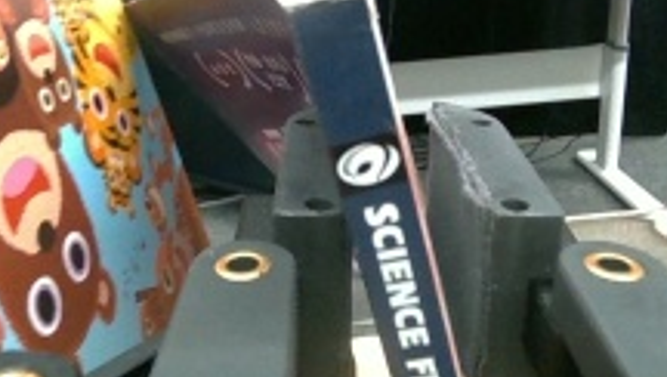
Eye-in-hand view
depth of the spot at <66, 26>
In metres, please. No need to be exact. It's 0.17 m away.
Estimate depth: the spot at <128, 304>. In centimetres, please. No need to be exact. 17 cm.
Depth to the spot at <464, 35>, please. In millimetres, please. About 1810 mm.
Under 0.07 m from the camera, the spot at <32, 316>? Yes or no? no
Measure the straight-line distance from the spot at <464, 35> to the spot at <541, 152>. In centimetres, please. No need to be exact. 51 cm
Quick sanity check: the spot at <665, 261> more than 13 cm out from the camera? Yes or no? yes
